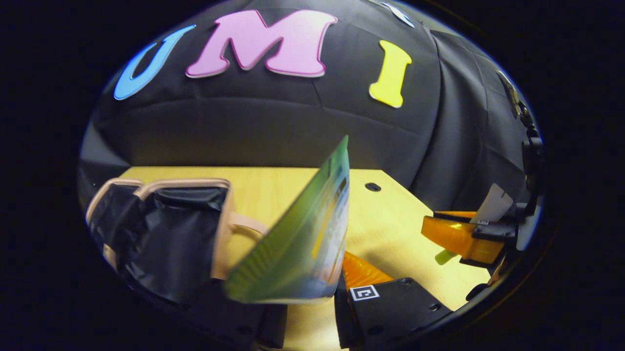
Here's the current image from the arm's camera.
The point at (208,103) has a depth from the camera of 11.3 inches.
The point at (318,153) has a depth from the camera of 18.6 inches.
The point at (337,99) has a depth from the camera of 14.2 inches.
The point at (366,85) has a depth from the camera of 13.6 inches.
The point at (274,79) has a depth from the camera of 12.0 inches.
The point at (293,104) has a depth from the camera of 14.4 inches.
